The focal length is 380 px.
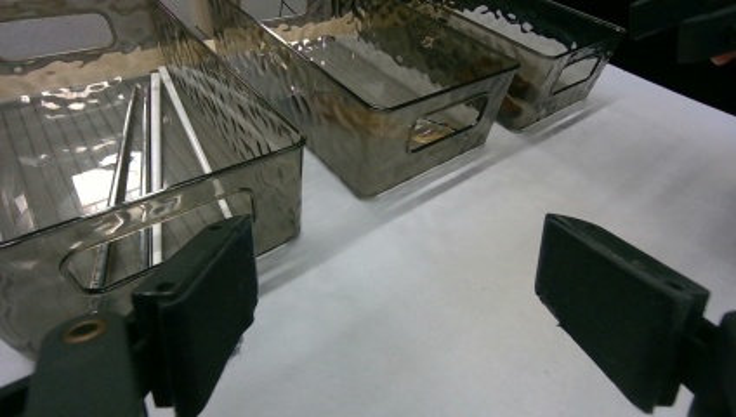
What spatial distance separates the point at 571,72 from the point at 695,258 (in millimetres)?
199

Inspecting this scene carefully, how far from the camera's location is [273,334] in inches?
7.88

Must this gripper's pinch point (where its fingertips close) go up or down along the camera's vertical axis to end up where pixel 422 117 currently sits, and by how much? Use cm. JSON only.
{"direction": "up", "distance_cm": 6.9}

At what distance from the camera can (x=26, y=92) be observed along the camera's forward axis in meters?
0.315

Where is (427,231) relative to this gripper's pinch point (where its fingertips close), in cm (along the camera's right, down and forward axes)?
(3.3, 0.9, 15.1)

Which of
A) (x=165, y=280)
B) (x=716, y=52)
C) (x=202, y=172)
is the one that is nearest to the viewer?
(x=165, y=280)

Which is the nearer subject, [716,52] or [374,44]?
[716,52]

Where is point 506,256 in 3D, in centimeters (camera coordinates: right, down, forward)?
(9.5, 3.2, 25.8)

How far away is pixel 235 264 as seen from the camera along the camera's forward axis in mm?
83

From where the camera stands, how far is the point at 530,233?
0.904 feet

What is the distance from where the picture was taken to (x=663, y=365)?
2.49 inches

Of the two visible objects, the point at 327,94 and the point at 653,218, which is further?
the point at 653,218

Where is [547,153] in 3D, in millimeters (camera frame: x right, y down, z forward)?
(169, -52, 352)

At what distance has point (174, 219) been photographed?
242mm

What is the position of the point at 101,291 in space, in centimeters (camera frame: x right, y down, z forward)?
(-12.2, 3.7, 17.1)

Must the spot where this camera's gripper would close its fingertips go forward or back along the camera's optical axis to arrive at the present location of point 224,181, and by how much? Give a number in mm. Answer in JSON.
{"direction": "forward", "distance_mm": 62}

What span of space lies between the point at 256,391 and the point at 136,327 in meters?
0.134

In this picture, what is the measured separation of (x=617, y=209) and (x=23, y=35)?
497 mm

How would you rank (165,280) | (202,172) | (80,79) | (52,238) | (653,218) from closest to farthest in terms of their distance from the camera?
(165,280) → (52,238) → (202,172) → (653,218) → (80,79)

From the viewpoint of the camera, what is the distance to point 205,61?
26.8cm

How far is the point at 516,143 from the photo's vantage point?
1.170 feet

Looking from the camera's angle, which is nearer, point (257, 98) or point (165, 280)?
point (165, 280)

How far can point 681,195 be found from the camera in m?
0.330

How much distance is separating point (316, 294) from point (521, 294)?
0.128m

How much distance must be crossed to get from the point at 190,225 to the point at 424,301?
6.10 inches

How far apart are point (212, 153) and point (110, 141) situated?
8.0cm

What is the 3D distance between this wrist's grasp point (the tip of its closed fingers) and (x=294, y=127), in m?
0.115
